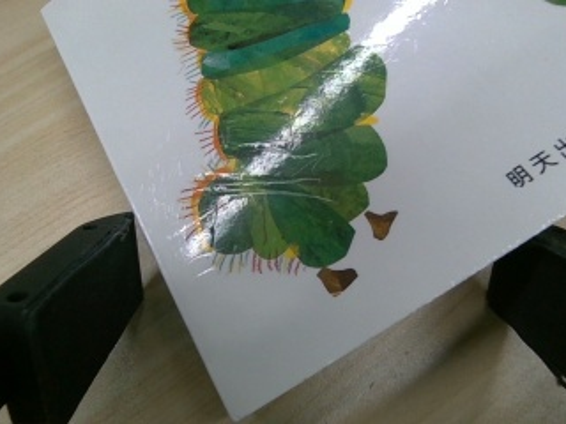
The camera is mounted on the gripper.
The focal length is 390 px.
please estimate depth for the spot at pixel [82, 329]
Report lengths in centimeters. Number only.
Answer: 6.7
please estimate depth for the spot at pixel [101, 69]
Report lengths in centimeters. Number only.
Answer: 10.7
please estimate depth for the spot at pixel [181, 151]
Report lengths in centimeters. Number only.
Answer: 8.7
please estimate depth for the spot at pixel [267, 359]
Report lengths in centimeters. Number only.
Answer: 7.1
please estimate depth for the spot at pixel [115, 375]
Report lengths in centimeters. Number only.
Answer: 9.2
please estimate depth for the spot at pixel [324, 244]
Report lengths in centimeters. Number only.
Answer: 7.5
